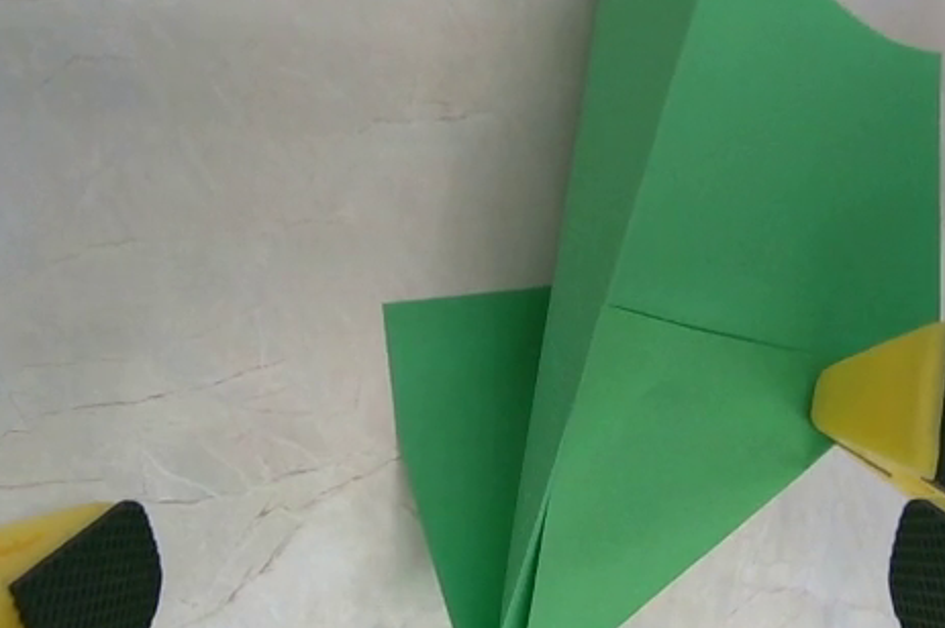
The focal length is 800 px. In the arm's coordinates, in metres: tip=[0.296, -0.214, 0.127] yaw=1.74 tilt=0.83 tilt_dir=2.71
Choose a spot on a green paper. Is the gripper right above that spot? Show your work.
Green paper: at (597, 427)
Going straight down, the gripper lands at: (268, 476)
Gap right in the image ≈ 0.064 m
Gap up in the image ≈ 0.011 m
Image right, in the arm's axes = (cos(yaw), sin(yaw)) = (cos(1.74), sin(1.74)) = (-0.168, 0.986)
Image up, in the arm's axes = (-sin(yaw), cos(yaw)) = (-0.986, -0.168)
Move = gap right × image right + gap up × image up = 0.064 × (-0.168, 0.986) + 0.011 × (-0.986, -0.168) = (-0.022, 0.061) m
Target = tip + move = (0.296, -0.214) + (-0.022, 0.061) = (0.274, -0.153) m
Length of the move = √((-0.022)² + 0.061²) = 0.065 m
Lined up (within 0.02 m)? 0.065 ≥ 0.02, so no
